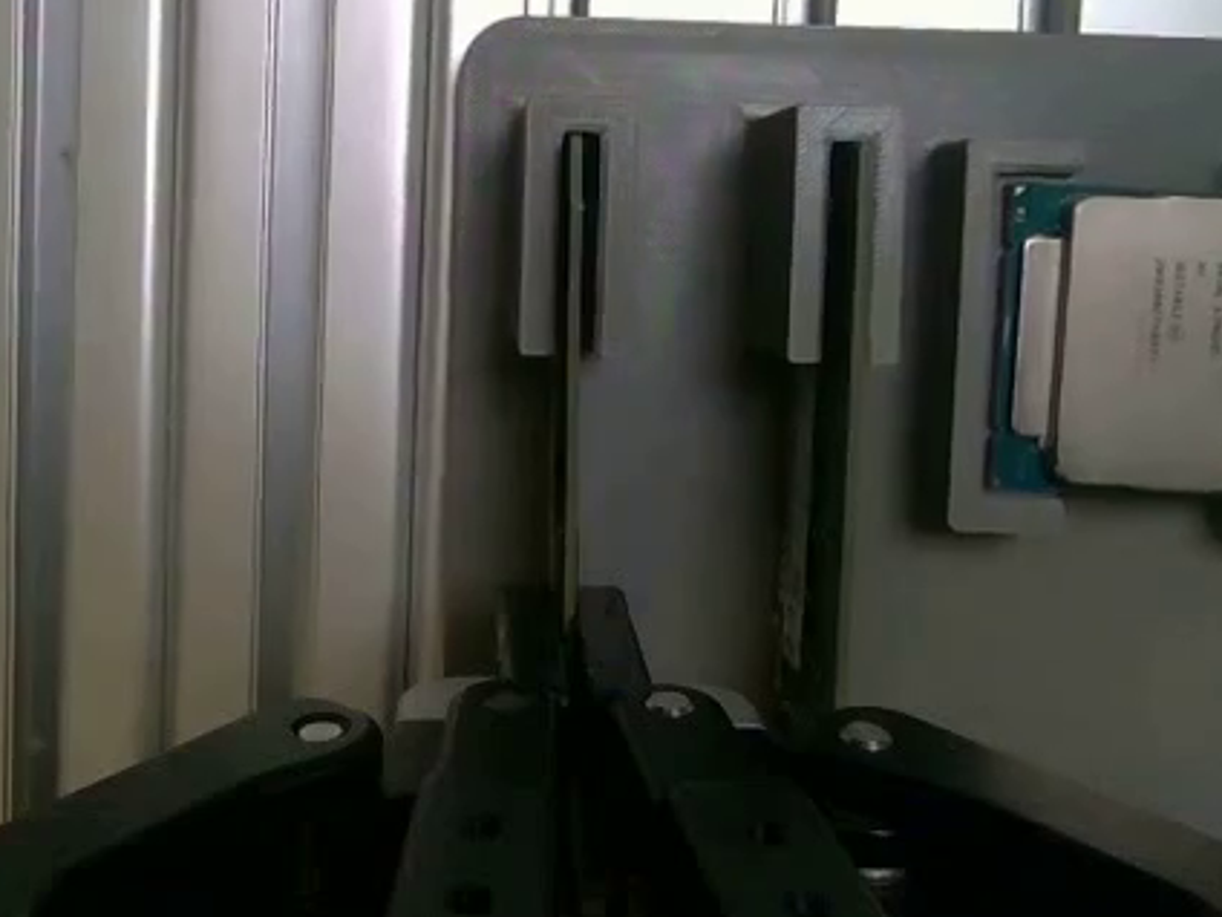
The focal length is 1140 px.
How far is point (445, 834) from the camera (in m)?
0.09
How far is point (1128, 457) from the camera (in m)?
0.16
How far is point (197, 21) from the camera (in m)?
0.18
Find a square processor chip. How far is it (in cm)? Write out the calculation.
Location: (1174, 333)
Opposite edges: (1170, 492), (1183, 198)
Span in the image = √((1183 − 1170)² + (492 − 198)²) = 294 px
Actual span ≈ 4.2 cm
Depth = focal length × actual span / span in the image = 1140 × 4.2 / 294 = 16.3 cm
